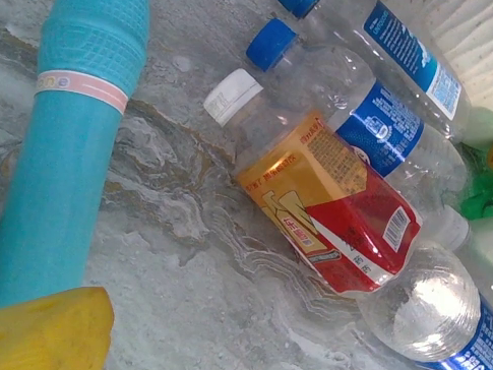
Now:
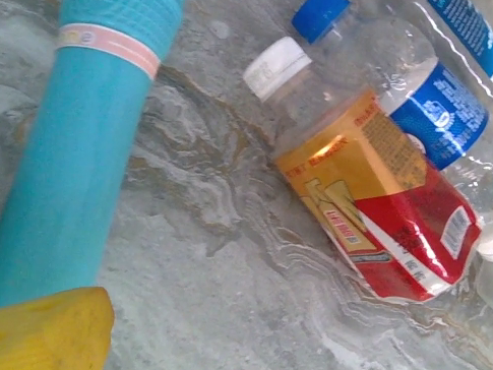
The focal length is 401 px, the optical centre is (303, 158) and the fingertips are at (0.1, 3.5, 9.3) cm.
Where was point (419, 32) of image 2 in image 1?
[358, 56]
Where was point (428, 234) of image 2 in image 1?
[371, 232]
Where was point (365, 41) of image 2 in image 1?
[309, 68]
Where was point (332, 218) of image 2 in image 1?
[288, 224]
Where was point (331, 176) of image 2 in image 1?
[284, 187]
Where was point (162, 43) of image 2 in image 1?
[129, 82]
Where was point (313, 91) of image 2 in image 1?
[265, 115]
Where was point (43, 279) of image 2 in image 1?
[35, 288]
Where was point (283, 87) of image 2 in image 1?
[239, 113]
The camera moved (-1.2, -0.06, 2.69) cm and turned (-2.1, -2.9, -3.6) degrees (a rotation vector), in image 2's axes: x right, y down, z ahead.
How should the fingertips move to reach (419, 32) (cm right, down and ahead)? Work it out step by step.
Same point in image 1: (358, 56)
Lens distortion: small
With the camera's turn undone = (358, 56) rotated by (2.1, 2.9, 3.6) degrees = (386, 44)
Parallax in x = 386 - 419 = -33 px
Pixels from centre = 386 - 303 = 83 px
Depth = (focal length * move right - pixels from centre * move ahead) / parallax = (401 * (-1.2) - 83 * 2.69) / (-33) = (-481.2 - 223.27) / (-33) = -704.47 / (-33) = 21.3 cm
Right of the camera = (x - centre x) * depth / focal length = (419 - 303) * 21.3 / 401 = 6.2 cm
Down from the camera = (y - centre y) * depth / focal length = (32 - 158) * 21.3 / 401 = -6.7 cm
From the fingertips = (right, down, depth) - fingertips = (6.2, -6.7, 21.3) - (0.1, 3.5, 9.3) = (6.1, -10.2, 12.0) cm
Would closing now pinch that exact spot? no
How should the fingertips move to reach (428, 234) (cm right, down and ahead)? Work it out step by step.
Same point in image 1: (371, 232)
Lens distortion: small
With the camera's turn undone = (371, 232) rotated by (2.1, 2.9, 3.6) degrees = (387, 222)
Parallax in x = 387 - 428 = -41 px
Pixels from centre = 387 - 303 = 84 px
Depth = (focal length * move right - pixels from centre * move ahead) / parallax = (401 * (-1.2) - 84 * 2.69) / (-41) = (-481.2 - 225.96) / (-41) = -707.16 / (-41) = 17.2 cm
Right of the camera = (x - centre x) * depth / focal length = (428 - 303) * 17.2 / 401 = 5.4 cm
Down from the camera = (y - centre y) * depth / focal length = (234 - 158) * 17.2 / 401 = 3.3 cm
From the fingertips = (right, down, depth) - fingertips = (5.4, 3.3, 17.2) - (0.1, 3.5, 9.3) = (5.3, -0.2, 7.9) cm
Would closing now pinch that exact spot? no
